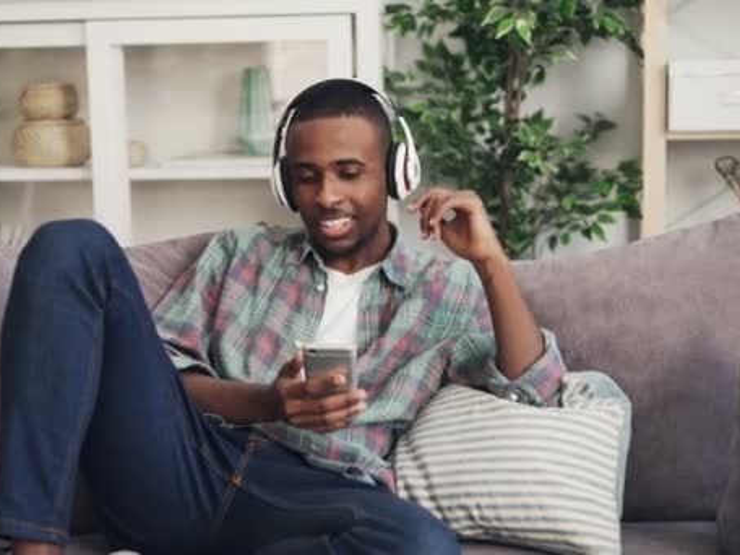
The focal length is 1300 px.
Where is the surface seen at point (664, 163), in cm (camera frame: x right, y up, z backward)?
(62, 24, -273)

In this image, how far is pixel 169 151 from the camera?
283cm

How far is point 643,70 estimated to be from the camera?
2907 millimetres

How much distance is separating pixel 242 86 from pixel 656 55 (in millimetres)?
878

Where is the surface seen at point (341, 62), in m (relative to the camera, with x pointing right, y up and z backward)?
(-0.06, 0.45, -2.71)

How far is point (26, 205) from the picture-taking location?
9.45 feet

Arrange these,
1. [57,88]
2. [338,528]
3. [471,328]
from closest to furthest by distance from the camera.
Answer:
[338,528] < [471,328] < [57,88]

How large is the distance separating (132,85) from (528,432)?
1548 millimetres

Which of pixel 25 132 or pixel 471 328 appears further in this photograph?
pixel 25 132

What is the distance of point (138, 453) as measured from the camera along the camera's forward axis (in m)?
1.55

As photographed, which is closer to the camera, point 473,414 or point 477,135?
point 473,414

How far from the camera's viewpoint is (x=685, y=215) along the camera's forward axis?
3024 mm

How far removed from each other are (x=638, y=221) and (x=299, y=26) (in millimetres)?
916

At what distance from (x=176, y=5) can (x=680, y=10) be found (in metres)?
1.14

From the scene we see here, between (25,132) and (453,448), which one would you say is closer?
(453,448)

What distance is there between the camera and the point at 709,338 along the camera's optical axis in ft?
5.46

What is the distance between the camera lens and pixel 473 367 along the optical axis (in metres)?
1.68

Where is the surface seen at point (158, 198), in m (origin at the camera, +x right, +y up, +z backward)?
(-0.46, 0.17, -2.84)

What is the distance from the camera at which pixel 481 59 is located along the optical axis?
2863mm

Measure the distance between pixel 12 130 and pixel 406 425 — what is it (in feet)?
5.04

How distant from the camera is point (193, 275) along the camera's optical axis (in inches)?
71.8

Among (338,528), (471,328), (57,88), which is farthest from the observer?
(57,88)

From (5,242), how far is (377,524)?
5.49 feet
